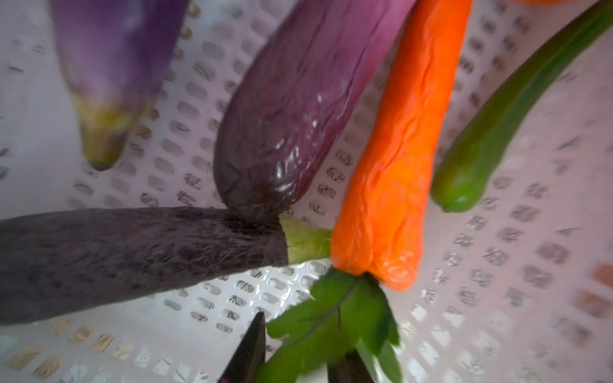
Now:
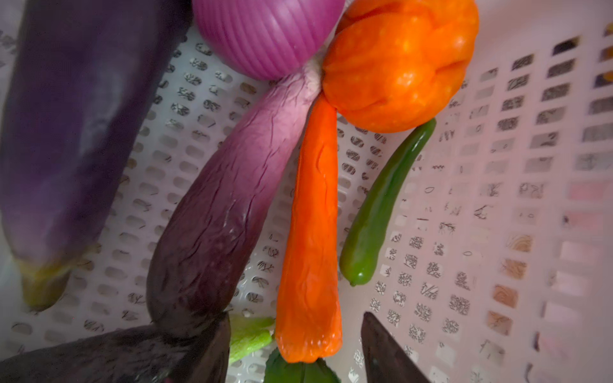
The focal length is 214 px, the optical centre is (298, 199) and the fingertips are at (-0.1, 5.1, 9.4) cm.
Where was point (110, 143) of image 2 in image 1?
out of view
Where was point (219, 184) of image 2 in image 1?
[322, 20]
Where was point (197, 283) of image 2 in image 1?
[279, 152]
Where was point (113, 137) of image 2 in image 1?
out of view
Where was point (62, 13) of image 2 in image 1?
out of view
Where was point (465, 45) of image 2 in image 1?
out of view
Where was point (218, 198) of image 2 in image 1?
[319, 40]
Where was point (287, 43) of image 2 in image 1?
out of view
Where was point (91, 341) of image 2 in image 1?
[149, 209]
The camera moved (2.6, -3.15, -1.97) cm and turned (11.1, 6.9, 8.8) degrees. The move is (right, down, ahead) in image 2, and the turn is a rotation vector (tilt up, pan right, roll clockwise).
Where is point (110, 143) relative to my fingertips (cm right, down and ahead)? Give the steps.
Match in image 1: out of view, so can't triangulate
Depth: about 9.6 cm
Right of the camera = (x - centre x) * depth / focal length = (110 - 298) * 9.6 / 214 = -8.4 cm
Down from the camera = (y - centre y) * depth / focal length = (143 - 199) * 9.6 / 214 = -2.5 cm
From the fingertips = (right, down, depth) - fingertips = (-8.4, -2.5, 9.6) - (-0.1, 5.1, 9.4) = (-8.3, -7.6, 0.2) cm
Between the fingers? no
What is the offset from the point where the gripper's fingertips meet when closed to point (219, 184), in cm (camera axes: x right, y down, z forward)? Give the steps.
Match in image 1: (322, 20)
Lens distortion: small
Corrected for the turn = (322, 20) rotated by (-11.1, -6.9, -8.8) degrees = (274, 82)
Disparity in y = 82 - 184 = -102 px
Pixels from centre = 82 - 199 = -117 px
Depth = (focal length * move down - pixels from centre * move ahead) / disparity = (214 * (-3.15) - (-117) * (-1.97)) / (-102) = (-674.1 - 230.49) / (-102) = -904.59 / (-102) = 8.9 cm
Right of the camera = (x - centre x) * depth / focal length = (219 - 298) * 8.9 / 214 = -3.3 cm
Down from the camera = (y - centre y) * depth / focal length = (184 - 199) * 8.9 / 214 = -0.6 cm
From the fingertips = (right, down, depth) - fingertips = (-3.3, -0.6, 8.9) - (-0.1, 5.1, 9.4) = (-3.2, -5.7, -0.5) cm
Between the fingers? no
